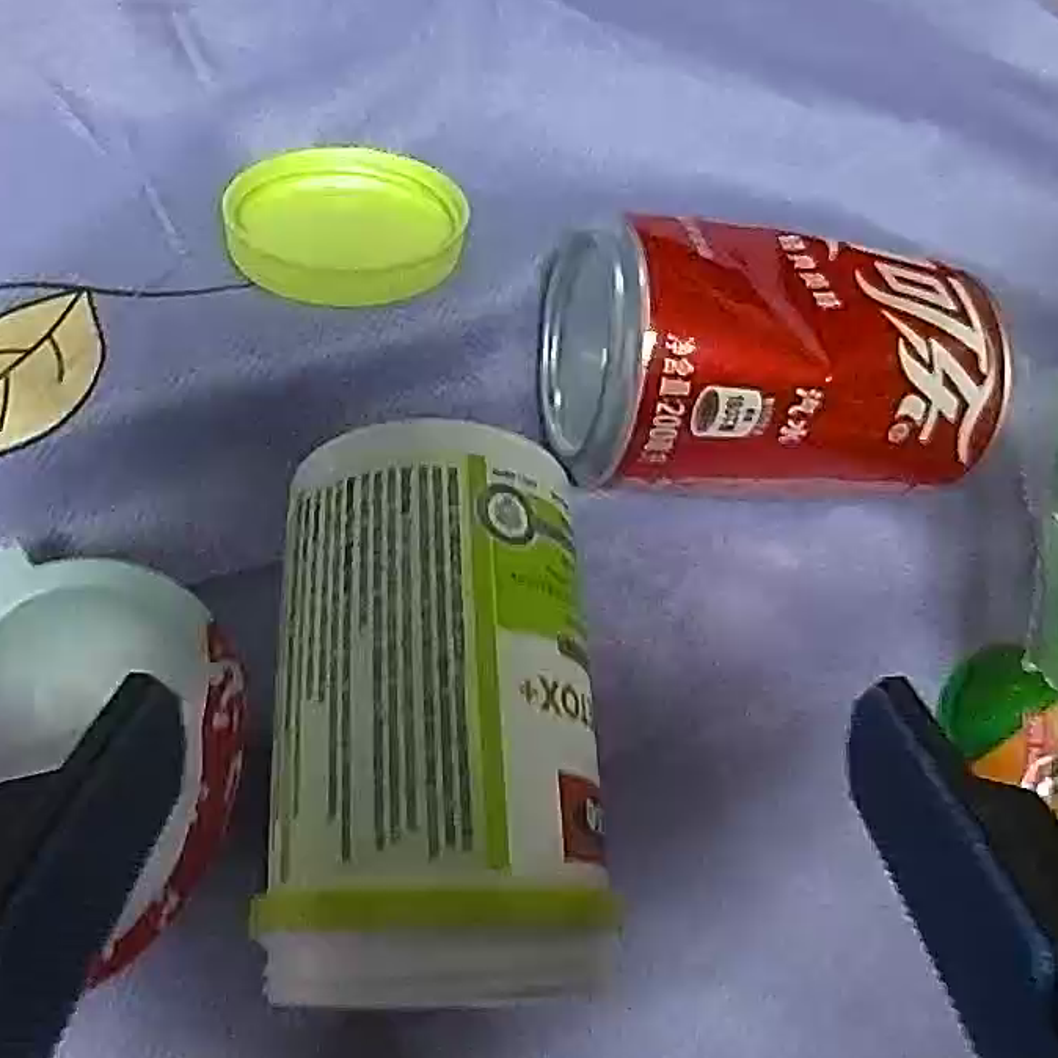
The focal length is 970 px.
Measure the width of the green-and-white can @ (437, 860) from the image. Give it in cm. Just the number. 4.4
Out of the red cola can @ (697, 350) and the green-and-white can @ (437, 860), which is closer in? green-and-white can
